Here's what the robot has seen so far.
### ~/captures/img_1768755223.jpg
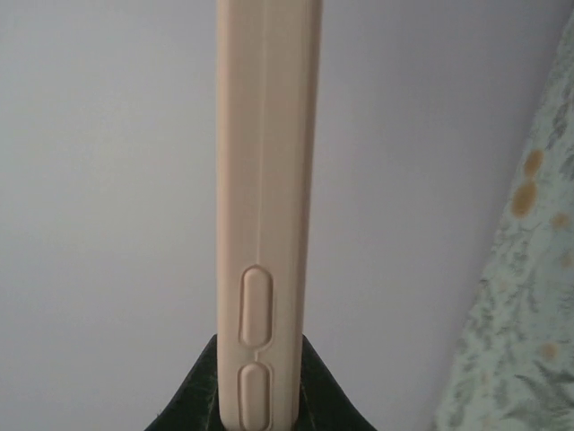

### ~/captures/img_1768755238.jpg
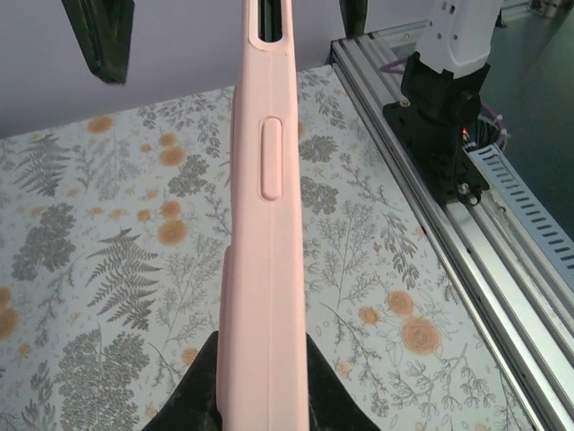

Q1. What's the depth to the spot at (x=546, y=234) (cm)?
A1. Maybe 49.2 centimeters.

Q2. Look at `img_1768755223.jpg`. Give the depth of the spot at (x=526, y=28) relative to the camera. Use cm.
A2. 45.8 centimeters from the camera.

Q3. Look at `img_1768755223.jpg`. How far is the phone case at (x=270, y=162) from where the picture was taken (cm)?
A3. Maybe 4.6 centimeters.

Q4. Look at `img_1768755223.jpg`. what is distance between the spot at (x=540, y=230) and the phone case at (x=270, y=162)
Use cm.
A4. Roughly 42.8 centimeters.

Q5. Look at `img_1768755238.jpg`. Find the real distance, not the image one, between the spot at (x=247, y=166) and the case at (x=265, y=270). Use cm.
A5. roughly 2.0 centimeters

